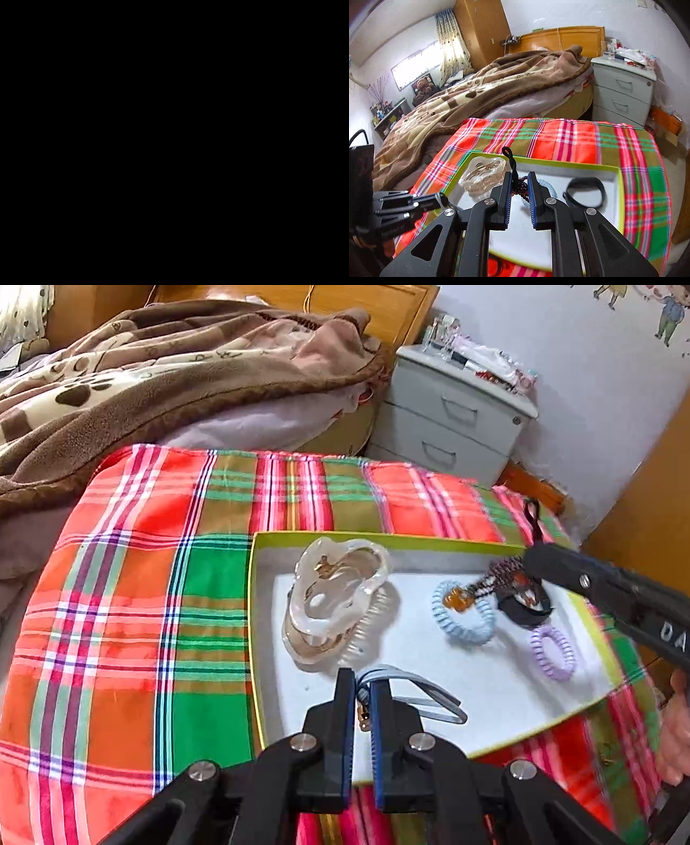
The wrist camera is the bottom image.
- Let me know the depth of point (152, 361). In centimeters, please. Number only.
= 61.1
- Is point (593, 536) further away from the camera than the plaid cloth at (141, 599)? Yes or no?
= yes
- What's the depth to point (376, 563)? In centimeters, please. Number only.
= 21.1
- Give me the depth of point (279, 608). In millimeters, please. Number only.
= 206
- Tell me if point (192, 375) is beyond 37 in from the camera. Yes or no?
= no
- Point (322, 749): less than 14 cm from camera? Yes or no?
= yes
